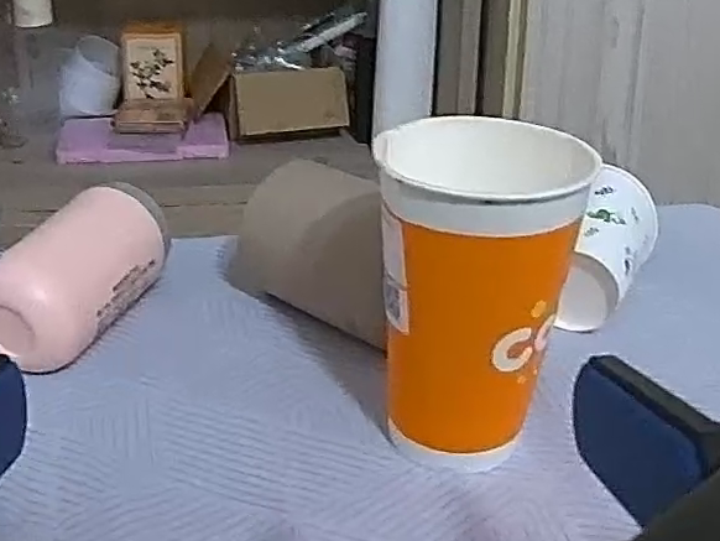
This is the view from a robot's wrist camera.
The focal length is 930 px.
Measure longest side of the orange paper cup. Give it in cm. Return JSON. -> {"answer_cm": 14.6}
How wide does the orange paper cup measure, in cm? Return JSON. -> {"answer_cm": 7.1}
